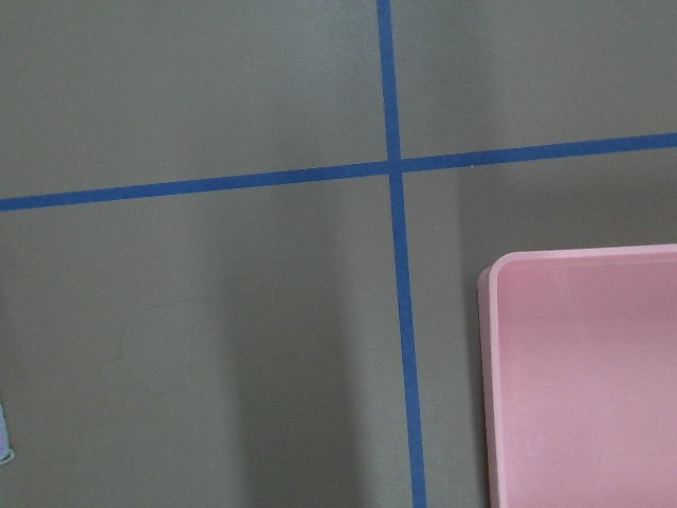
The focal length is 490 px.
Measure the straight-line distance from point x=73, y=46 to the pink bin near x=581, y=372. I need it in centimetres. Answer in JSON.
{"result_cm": 47.4}
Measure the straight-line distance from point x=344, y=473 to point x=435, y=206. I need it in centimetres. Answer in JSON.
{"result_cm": 21.4}
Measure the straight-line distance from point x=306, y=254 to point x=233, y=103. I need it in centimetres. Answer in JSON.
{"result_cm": 13.4}
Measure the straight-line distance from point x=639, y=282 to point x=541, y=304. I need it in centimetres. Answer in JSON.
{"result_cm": 6.9}
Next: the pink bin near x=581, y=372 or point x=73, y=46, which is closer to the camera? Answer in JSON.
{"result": "pink bin near x=581, y=372"}
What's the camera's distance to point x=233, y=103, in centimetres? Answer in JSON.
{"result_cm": 38.7}
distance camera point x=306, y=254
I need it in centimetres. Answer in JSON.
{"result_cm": 37.9}
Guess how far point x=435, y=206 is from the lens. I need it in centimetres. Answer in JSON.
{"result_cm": 36.8}
